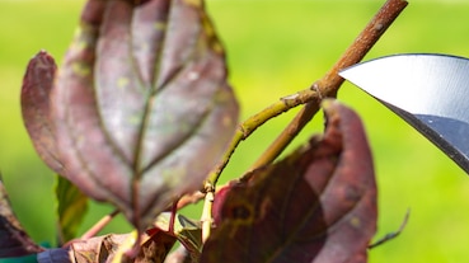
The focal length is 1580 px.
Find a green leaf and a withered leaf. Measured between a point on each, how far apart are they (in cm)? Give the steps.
Green leaf: at (69, 209), depth ≈ 41.7 cm
Withered leaf: at (137, 84), depth ≈ 32.5 cm
Difference across the image ≈ 5.1 cm
Depth difference = 41.7 - 32.5 = 9.2 cm
Straight-line distance = √(difference across the image² + depth difference²) = √(5.1² + 9.2²) = 10.5 cm
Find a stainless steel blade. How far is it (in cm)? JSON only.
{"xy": [462, 103], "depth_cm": 36.1}
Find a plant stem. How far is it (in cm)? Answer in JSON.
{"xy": [312, 93], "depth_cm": 35.9}
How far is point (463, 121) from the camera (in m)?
0.360
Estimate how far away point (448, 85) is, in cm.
36.1
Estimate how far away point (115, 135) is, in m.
0.322
